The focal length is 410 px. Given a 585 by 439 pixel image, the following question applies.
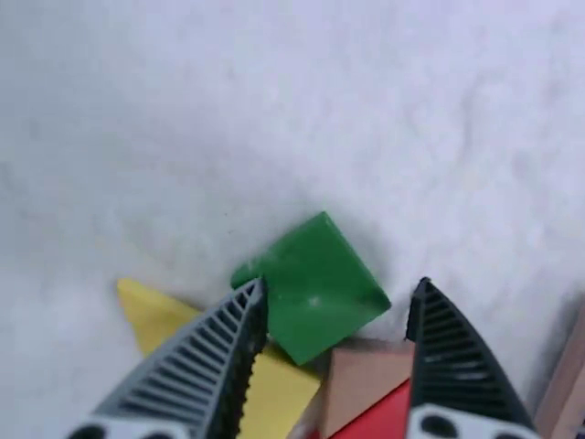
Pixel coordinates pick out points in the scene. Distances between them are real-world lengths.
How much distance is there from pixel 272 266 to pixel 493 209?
0.07 metres

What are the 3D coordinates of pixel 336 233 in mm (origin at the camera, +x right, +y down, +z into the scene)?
(13, 4, 119)

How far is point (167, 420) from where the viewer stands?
3.01 inches

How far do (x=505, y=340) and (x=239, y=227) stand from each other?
3.84 inches

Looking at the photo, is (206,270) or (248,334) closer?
(248,334)

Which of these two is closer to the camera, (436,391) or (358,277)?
(436,391)

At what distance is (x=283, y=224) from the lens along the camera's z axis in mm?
127

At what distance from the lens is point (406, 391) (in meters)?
0.14

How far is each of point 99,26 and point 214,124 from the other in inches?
1.56

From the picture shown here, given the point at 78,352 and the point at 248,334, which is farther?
the point at 78,352

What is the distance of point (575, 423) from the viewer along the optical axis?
139 mm

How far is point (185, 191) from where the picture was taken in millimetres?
123

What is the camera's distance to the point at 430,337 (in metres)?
0.10

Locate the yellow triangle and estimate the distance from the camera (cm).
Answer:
(156, 312), 12.5 cm

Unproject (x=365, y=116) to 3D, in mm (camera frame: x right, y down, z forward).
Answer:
(21, -30, 122)

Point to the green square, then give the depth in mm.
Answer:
[311, 275], 122 mm

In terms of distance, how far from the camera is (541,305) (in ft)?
0.46

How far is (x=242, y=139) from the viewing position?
0.397 feet

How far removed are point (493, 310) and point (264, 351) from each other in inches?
3.02
